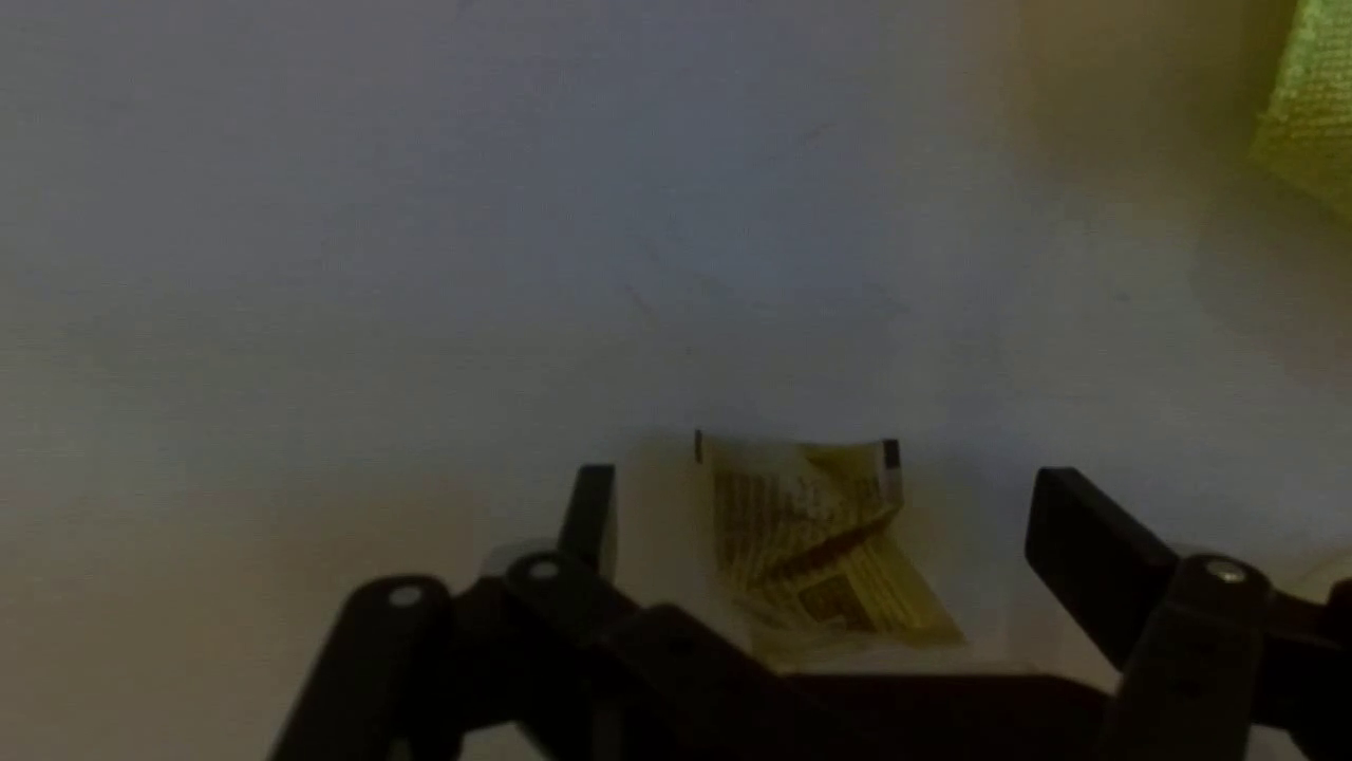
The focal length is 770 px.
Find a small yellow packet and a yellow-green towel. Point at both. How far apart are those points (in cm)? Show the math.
Small yellow packet: at (824, 582), depth ≈ 16.2 cm
Yellow-green towel: at (1302, 144), depth ≈ 13.0 cm
Offset across the image ≈ 11.0 cm
Depth offset = 16.2 - 13.0 = 3.2 cm
Total distance = sqrt(offset across the image^2 + depth offset^2) = sqrt(11.0^2 + 3.2^2) = 11.5 cm
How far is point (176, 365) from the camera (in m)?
0.172
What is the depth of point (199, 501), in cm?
18.1
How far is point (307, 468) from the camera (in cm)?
17.7
